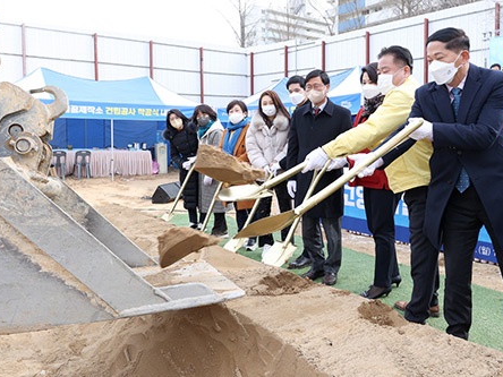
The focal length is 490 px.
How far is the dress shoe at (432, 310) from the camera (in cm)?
310.7
